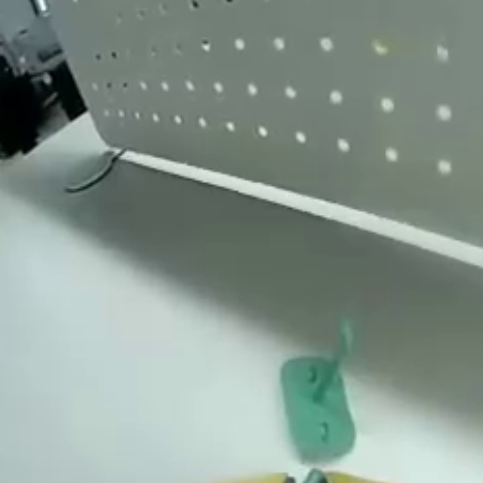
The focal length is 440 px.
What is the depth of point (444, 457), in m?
0.141
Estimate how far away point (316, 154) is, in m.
0.221
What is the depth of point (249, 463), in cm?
15.5
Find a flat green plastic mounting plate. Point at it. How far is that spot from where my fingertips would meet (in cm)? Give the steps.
Where the fingertips would meet: at (336, 447), depth ~ 12.8 cm
Flat green plastic mounting plate: at (318, 405), depth ~ 16.3 cm
Forward = object depth - fingertip depth = 16.3 - 12.8 = 3.5 cm
Right of the fingertips ~ -0.4 cm
Down from the fingertips ~ -0.3 cm
Distance = sqrt(forward**2 + right**2 + down**2) = sqrt(3.5**2 + (-0.4)**2 + (-0.3)**2) = 3.5 cm
